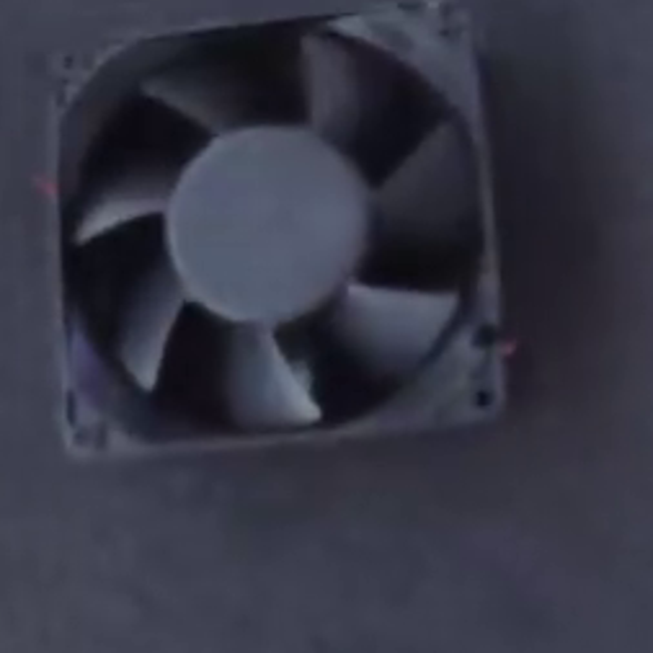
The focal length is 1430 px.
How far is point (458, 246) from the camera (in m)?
0.30
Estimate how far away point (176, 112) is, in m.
0.31
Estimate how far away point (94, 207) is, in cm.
30.5
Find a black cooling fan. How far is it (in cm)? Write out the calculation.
Pixel: (282, 241)
Endpoints: (61, 242), (488, 209)
Size in the image = √((488 - 61)² + (242 - 209)²) = 428 px
Actual size ≈ 9.4 cm
Depth = focal length × actual size / size in the image = 1430 × 9.4 / 428 = 31.4 cm
